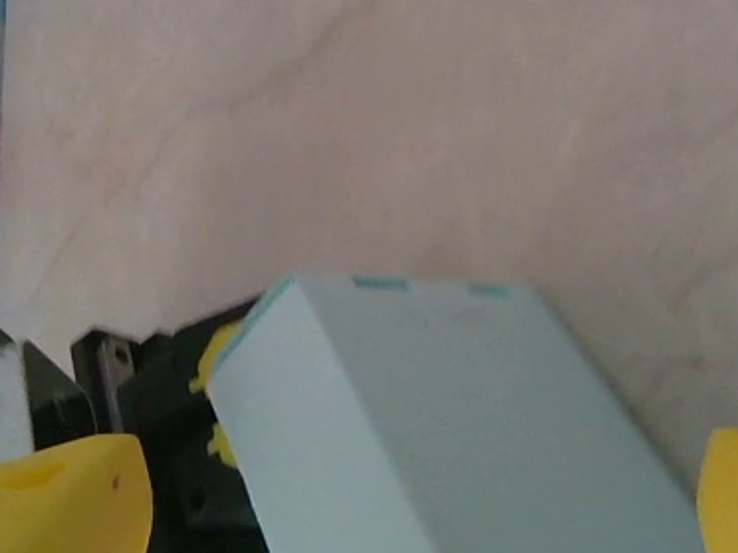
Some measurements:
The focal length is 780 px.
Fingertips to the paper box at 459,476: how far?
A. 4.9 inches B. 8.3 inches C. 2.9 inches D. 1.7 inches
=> C.
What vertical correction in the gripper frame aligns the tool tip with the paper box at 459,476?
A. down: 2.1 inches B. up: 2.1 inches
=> A.
